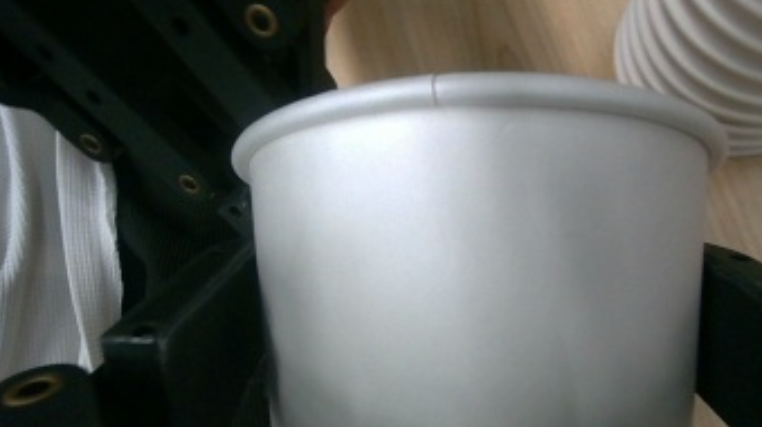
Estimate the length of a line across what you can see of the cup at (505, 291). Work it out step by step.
Physical size ≈ 6.9 cm
Endpoints: (261, 291), (700, 291)
Size in pixels = 700 − 261 = 439 px
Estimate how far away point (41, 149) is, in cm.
24.1
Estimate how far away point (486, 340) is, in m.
0.062
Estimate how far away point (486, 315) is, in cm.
6.1
